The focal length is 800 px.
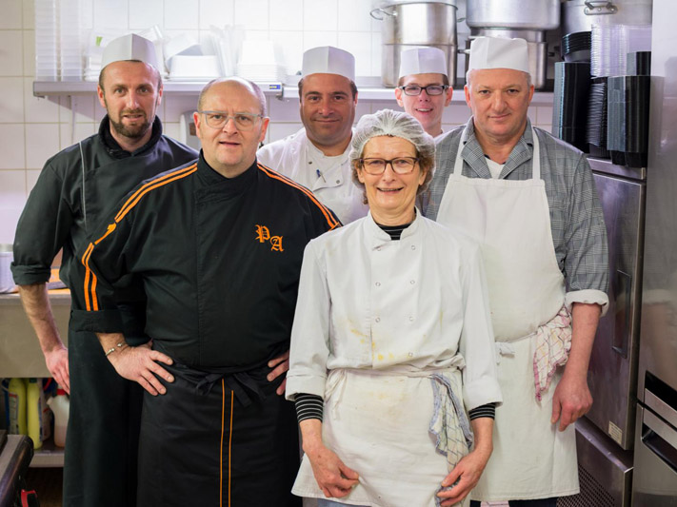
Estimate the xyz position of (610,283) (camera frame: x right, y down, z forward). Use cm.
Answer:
(74, 8, 219)

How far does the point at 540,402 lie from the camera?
1.94 meters

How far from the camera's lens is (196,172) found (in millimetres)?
1883

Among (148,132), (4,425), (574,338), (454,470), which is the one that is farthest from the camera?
(4,425)

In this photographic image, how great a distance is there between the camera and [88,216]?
7.23ft

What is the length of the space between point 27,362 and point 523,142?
214 centimetres

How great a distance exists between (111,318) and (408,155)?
0.82 metres

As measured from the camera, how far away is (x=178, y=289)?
1831 mm

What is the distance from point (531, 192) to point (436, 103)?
0.97 meters

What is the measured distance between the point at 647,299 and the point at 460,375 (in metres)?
0.58

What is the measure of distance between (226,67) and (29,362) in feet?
5.02

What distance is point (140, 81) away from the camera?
2.29 m

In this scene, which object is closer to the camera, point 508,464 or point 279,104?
point 508,464

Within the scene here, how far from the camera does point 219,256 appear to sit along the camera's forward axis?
183 centimetres

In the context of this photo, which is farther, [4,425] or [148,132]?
[4,425]

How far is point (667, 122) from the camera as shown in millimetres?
1864

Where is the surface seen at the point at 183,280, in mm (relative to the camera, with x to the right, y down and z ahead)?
(-352, 60, 1828)

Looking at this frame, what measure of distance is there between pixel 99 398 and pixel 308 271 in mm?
803

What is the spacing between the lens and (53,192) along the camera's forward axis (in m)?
2.24

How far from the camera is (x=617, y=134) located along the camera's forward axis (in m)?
2.05

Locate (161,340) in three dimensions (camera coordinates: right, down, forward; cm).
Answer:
(-41, 20, 189)

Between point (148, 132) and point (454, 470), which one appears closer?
point (454, 470)

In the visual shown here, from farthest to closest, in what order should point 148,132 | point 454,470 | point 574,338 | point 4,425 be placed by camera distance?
point 4,425 → point 148,132 → point 574,338 → point 454,470
